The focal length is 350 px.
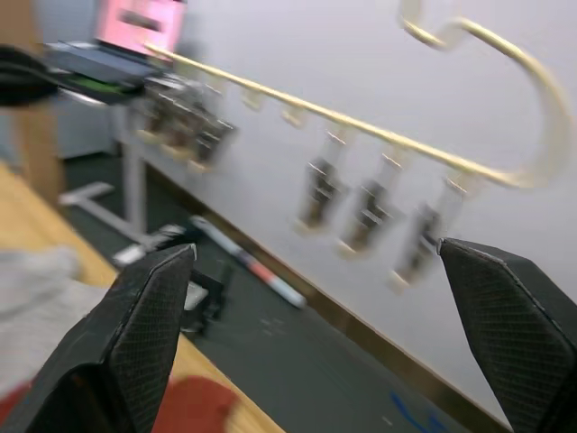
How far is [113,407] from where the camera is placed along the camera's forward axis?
6.2 centimetres

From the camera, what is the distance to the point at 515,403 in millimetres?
72

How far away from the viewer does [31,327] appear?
0.319m

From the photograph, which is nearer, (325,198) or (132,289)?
(132,289)

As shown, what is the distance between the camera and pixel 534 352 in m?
0.066

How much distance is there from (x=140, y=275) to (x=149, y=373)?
0.067 ft

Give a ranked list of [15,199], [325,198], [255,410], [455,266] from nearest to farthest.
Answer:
1. [455,266]
2. [325,198]
3. [255,410]
4. [15,199]

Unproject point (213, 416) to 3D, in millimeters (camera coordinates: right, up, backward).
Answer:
(-65, -174, -298)

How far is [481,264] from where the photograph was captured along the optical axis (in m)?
0.082

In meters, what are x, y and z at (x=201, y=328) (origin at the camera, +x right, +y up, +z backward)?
(-0.260, -0.341, -1.036)

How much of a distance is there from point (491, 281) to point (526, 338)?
1.4 cm

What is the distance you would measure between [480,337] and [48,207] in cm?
53.8

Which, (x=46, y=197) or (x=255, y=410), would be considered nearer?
(x=255, y=410)

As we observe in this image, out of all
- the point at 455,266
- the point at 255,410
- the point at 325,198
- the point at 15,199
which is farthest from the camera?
the point at 15,199

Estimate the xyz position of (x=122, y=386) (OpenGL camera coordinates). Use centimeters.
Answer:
(-3.0, -3.1, -6.2)

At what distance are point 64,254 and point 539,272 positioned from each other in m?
0.438

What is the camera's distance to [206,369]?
34.1 cm

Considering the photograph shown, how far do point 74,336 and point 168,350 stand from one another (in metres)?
0.026

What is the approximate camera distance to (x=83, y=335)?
6.2 centimetres

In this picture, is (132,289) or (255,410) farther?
(255,410)

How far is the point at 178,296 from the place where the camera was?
93 mm

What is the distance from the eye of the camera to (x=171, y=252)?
9.2 centimetres

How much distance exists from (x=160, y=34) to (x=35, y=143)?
85.3 cm
